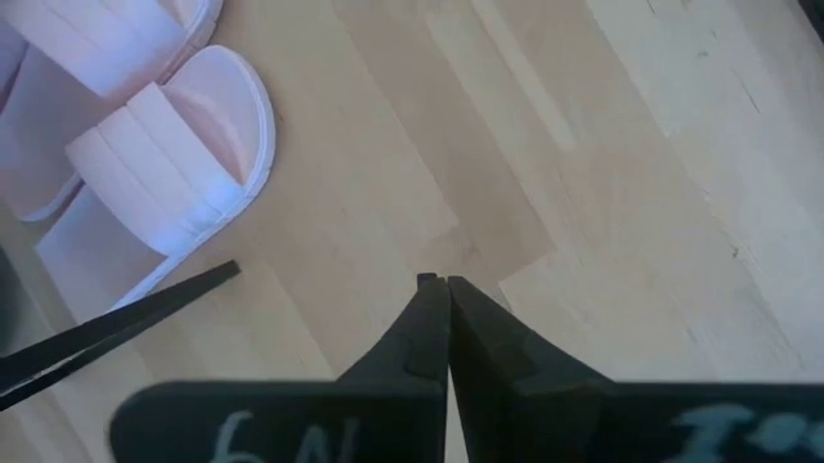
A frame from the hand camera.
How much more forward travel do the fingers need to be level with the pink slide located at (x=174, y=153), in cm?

17.7 cm

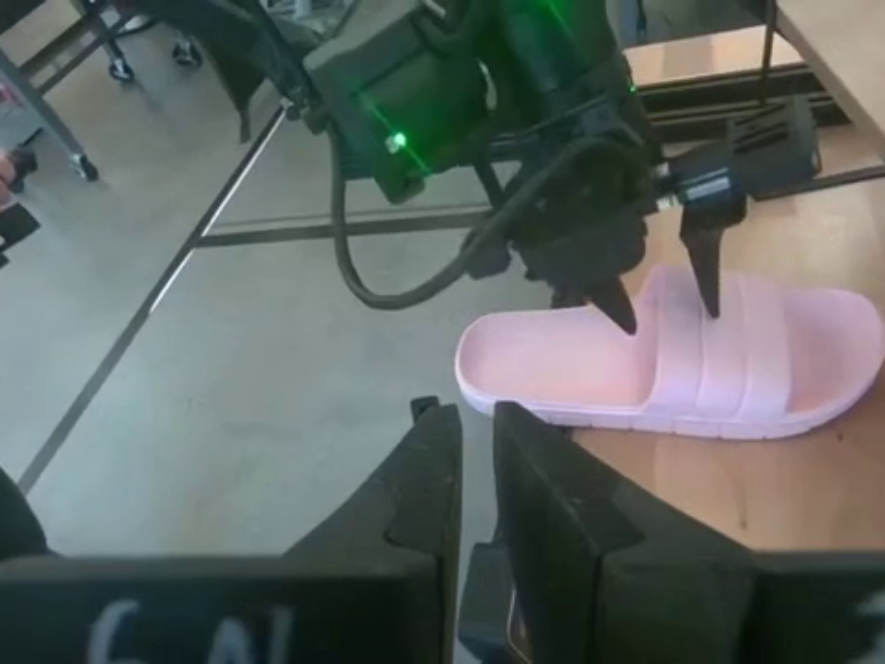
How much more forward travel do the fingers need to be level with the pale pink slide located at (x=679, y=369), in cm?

21.2 cm

